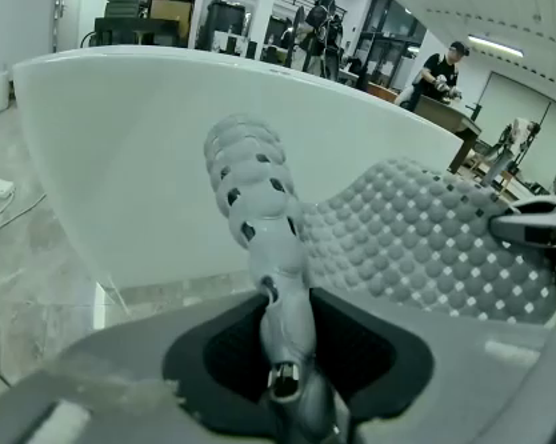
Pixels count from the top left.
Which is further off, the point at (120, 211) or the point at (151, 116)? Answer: The point at (120, 211)
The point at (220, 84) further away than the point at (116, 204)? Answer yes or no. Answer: No
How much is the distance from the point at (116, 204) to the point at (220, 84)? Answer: About 27.6 centimetres
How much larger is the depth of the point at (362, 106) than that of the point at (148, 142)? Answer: About 9.1 centimetres
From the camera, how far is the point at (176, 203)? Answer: About 35.9 centimetres
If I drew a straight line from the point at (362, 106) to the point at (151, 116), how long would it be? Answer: About 38.1 centimetres
